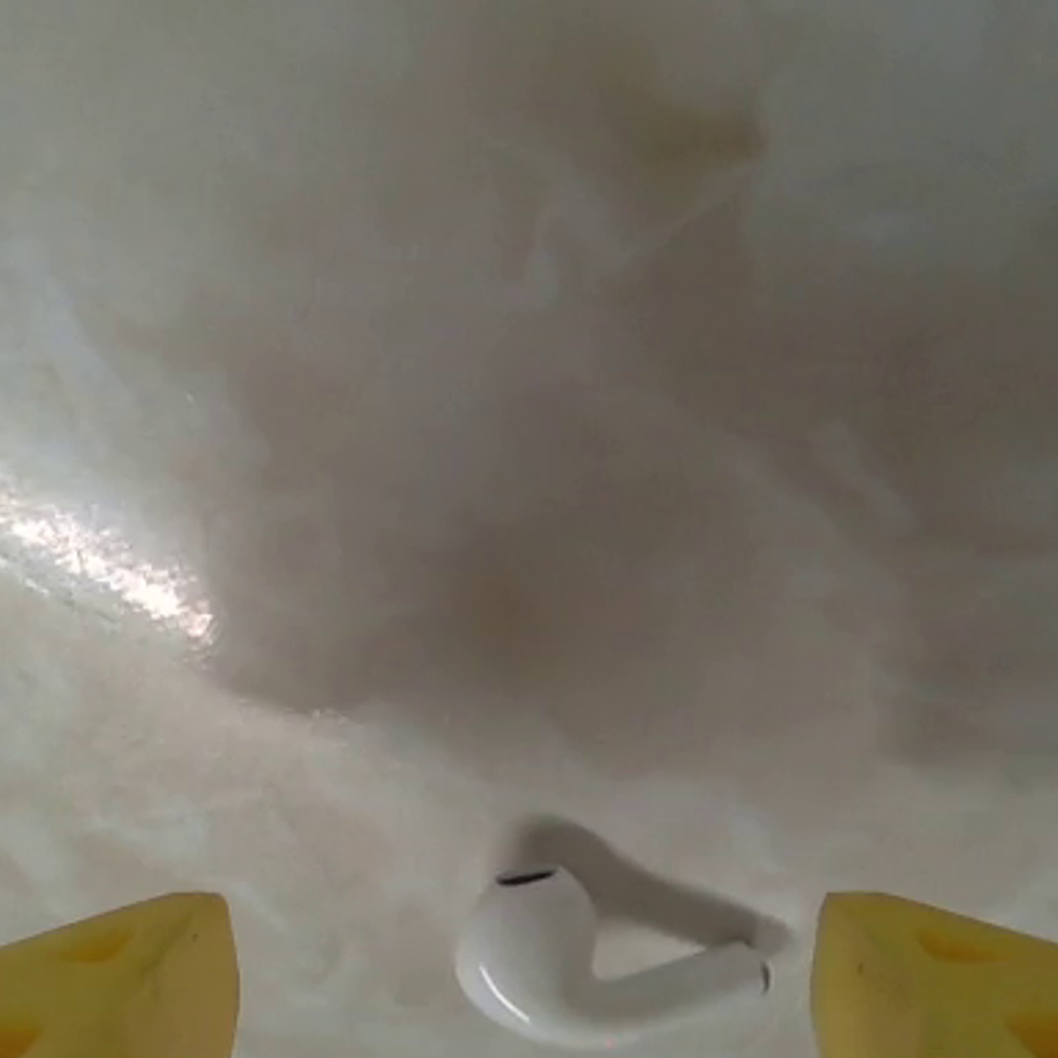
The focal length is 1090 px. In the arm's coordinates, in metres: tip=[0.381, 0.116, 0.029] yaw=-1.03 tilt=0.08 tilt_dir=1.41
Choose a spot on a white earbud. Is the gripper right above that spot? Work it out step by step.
White earbud: pixel (538, 965)
Where the gripper would land: (536, 802)
Error right in the picture: about 0.001 m
Error up in the picture: about -0.017 m
Picture right, in the arm's axes = (cos(yaw), sin(yaw)) = (cos(-1.03), sin(-1.03)) = (0.515, -0.857)
Picture up, in the arm's axes = (-sin(yaw), cos(yaw)) = (0.857, 0.515)
Move = error right * picture right + error up * picture up = 0.001 * (0.515, -0.857) + (-0.017) * (0.857, 0.515) = (-0.014, -0.010) m
New position = tip + move = (0.381, 0.116) + (-0.014, -0.010) = (0.367, 0.106) m
Distance to move = sqrt((-0.014)^2 + (-0.010)^2) = 0.017 m
Lined up (within 0.02 m)? 0.017 < 0.02, so yes
